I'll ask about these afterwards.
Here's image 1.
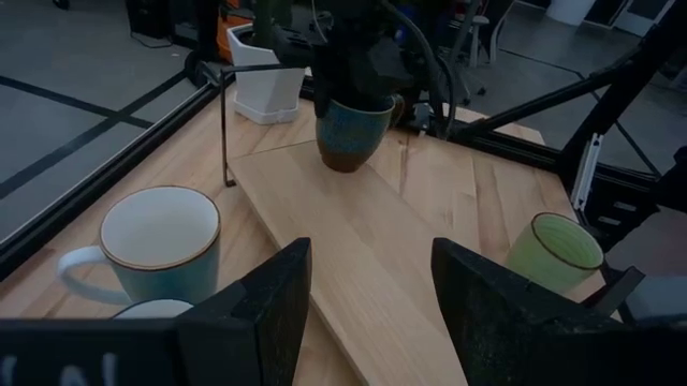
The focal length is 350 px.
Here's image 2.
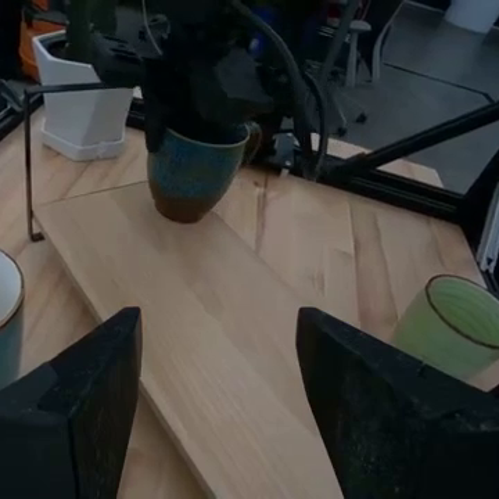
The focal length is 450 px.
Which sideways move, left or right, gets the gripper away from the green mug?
left
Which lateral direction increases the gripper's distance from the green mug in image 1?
left
